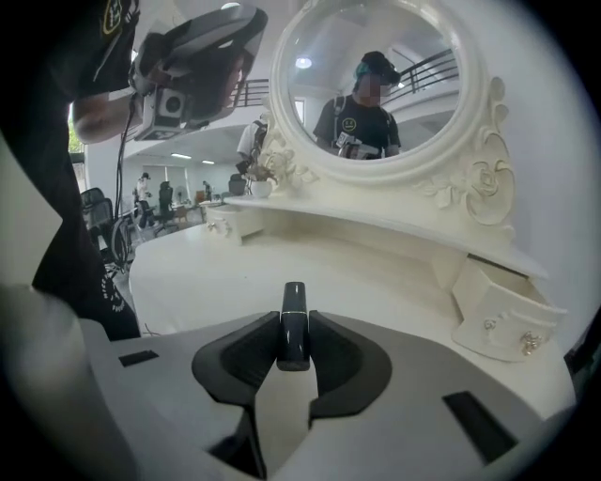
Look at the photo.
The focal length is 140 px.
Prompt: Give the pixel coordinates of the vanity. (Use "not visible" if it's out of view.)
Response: (217, 281)

